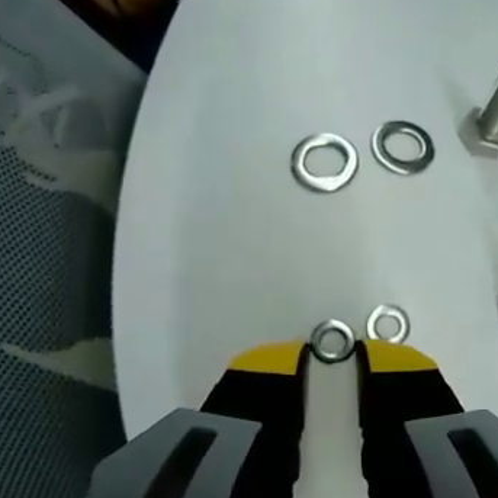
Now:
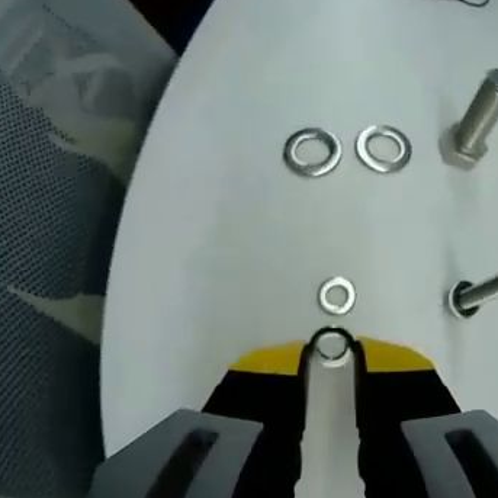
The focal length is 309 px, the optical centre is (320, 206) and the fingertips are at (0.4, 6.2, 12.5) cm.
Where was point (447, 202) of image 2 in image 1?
[482, 197]
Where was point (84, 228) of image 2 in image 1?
[77, 274]
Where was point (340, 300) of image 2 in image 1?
[393, 329]
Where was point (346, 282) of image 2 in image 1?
[395, 311]
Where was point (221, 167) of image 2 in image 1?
[220, 191]
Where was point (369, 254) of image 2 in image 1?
[409, 265]
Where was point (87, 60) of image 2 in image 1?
[52, 95]
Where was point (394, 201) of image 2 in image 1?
[424, 203]
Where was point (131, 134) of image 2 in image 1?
[110, 162]
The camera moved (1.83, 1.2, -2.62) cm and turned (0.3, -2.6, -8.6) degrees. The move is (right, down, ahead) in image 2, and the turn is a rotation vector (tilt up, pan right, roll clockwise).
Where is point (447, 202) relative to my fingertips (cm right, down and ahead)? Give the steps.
Same point in image 1: (482, 197)
Lens distortion: too large to triangulate
Estimated depth ≈ 17.6 cm
Right of the camera ≈ 7.7 cm
Down from the camera ≈ -0.2 cm
Offset = (right, down, depth) − fingertips = (7.7, -0.2, 17.6) − (0.4, 6.2, 12.5) = (7.3, -6.4, 5.1) cm
Between the fingers? no
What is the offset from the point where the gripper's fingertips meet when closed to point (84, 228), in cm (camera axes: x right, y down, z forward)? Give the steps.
Same point in image 1: (77, 274)
Lens distortion: too large to triangulate
Estimated depth ≈ 17.0 cm
Right of the camera ≈ -16.6 cm
Down from the camera ≈ 1.6 cm
Offset = (right, down, depth) − fingertips = (-16.6, 1.6, 17.0) − (0.4, 6.2, 12.5) = (-17.0, -4.6, 4.5) cm
Between the fingers? no
